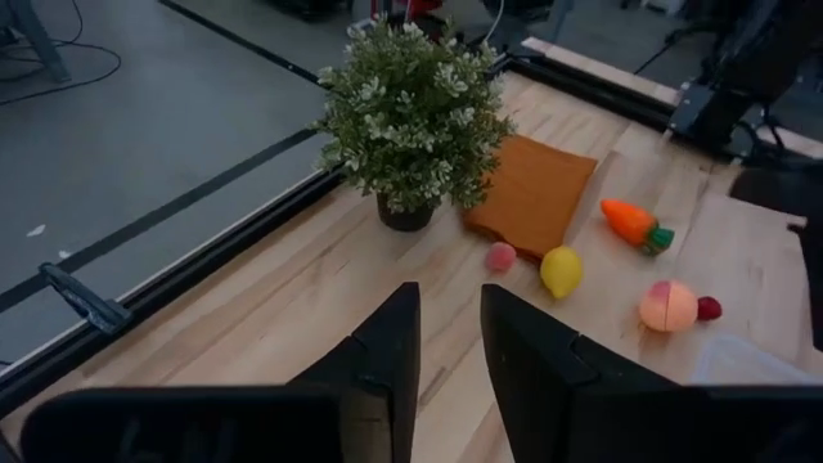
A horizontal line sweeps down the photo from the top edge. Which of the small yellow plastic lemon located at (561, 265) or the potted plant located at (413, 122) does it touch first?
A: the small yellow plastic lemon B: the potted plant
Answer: B
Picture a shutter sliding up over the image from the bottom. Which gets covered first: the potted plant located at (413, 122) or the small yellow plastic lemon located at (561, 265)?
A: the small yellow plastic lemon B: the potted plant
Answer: A
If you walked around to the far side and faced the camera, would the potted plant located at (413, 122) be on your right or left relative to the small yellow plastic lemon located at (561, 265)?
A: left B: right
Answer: B
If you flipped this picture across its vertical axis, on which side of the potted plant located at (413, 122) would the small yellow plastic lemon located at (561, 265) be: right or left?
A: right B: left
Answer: B
